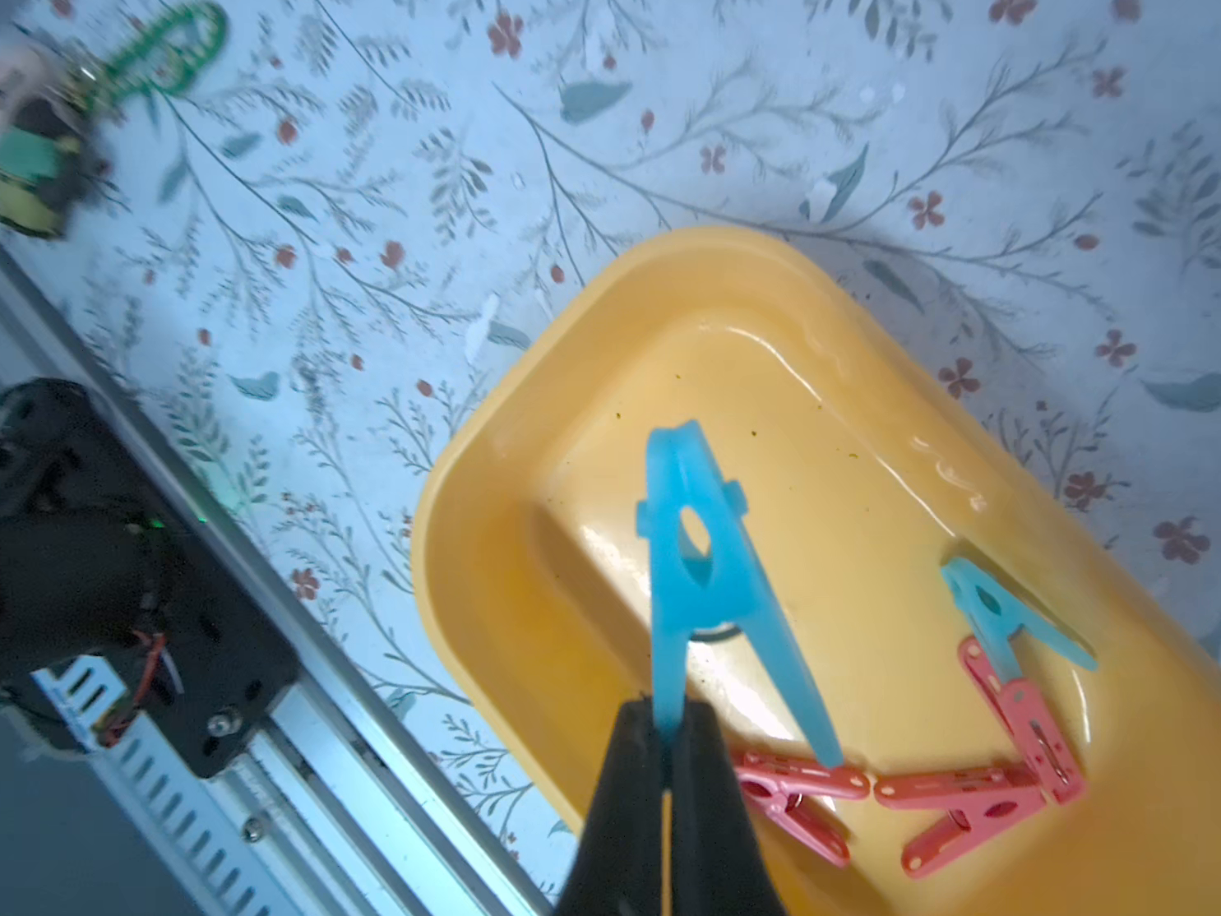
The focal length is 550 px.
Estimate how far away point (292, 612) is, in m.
0.26
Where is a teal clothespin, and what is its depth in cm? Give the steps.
Position in the image: (997, 615)
Endpoints: (988, 657), (1027, 607)
Span in the image = √((1027 − 988)² + (657 − 607)²) = 63 px
True span ≈ 2.2 cm
Distance from the camera = focal length × true span / span in the image = 550 × 2.2 / 63 = 19.2 cm
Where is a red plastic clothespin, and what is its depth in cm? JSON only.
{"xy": [1014, 701], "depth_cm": 19.6}
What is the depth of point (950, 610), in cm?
21.0
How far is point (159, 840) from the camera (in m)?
0.27
